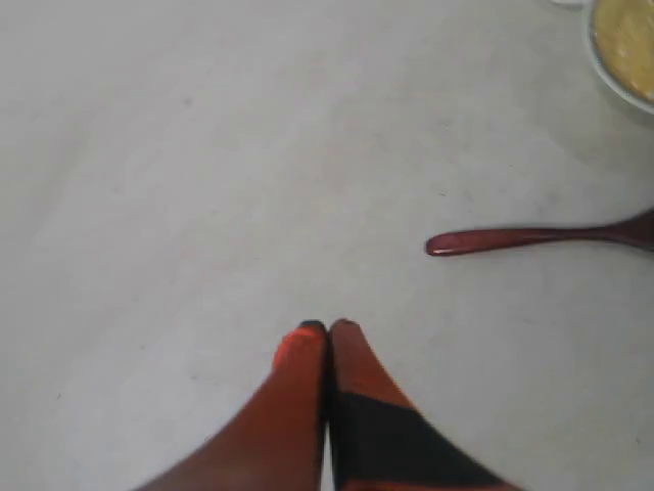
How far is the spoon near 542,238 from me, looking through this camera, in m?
0.315

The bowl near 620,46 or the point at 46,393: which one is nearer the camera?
bowl near 620,46

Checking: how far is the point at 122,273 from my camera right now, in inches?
14.6

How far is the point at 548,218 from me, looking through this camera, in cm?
32.3

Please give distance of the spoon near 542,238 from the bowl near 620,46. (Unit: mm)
120

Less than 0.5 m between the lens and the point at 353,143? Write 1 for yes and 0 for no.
1

